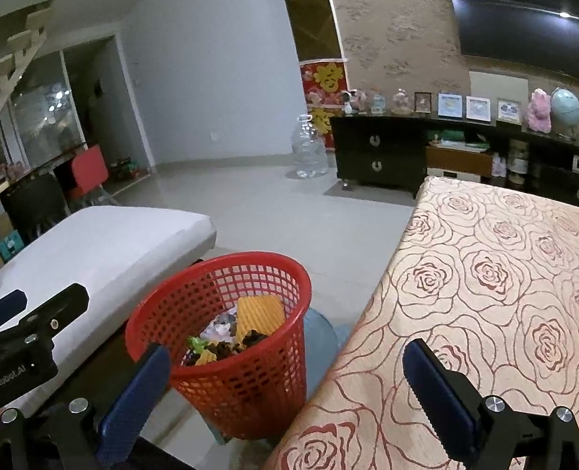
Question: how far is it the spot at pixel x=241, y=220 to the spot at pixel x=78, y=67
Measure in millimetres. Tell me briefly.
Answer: The Euclidean distance from the spot at pixel x=241, y=220 to the spot at pixel x=78, y=67 measures 4186mm.

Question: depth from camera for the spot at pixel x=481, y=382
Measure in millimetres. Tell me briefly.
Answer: From the lens, the spot at pixel x=481, y=382 is about 209mm away.

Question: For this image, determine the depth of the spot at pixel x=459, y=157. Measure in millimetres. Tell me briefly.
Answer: From the viewpoint of this photo, the spot at pixel x=459, y=157 is 1218mm away.

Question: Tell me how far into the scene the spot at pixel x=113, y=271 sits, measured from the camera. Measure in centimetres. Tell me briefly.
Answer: From the lens, the spot at pixel x=113, y=271 is about 47.3cm away.

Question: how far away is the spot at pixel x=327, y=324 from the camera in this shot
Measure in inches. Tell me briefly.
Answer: Looking through the camera, the spot at pixel x=327, y=324 is about 18.3in away.

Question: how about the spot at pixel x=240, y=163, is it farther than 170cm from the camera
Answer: yes

